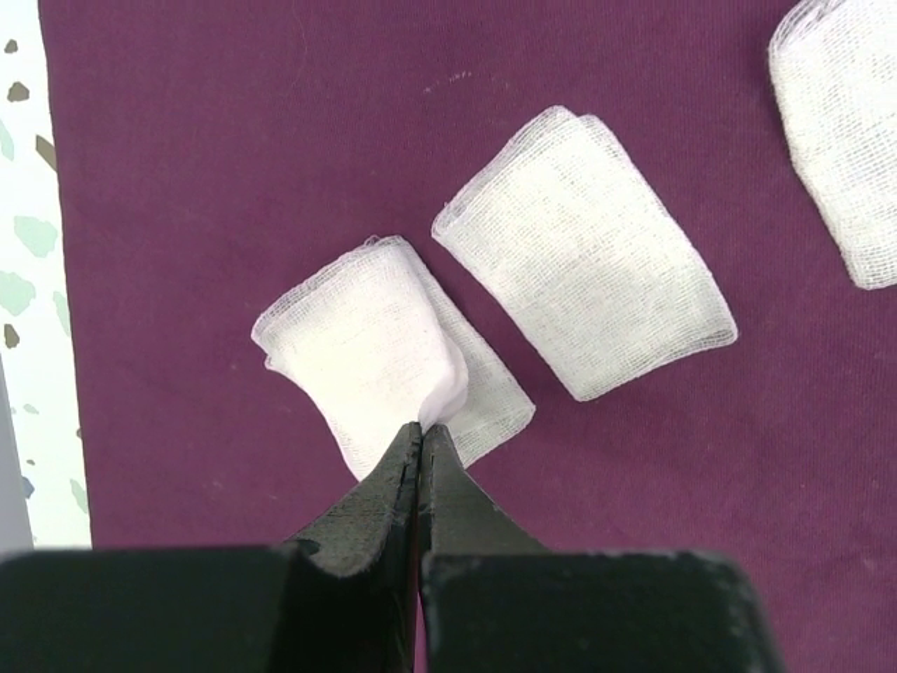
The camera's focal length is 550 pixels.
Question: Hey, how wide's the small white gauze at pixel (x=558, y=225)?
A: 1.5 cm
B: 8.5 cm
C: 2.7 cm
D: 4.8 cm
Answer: D

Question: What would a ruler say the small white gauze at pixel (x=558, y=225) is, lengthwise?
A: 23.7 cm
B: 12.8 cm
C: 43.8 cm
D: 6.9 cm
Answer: D

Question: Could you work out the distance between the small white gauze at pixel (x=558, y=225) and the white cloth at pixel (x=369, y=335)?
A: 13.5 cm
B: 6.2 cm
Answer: B

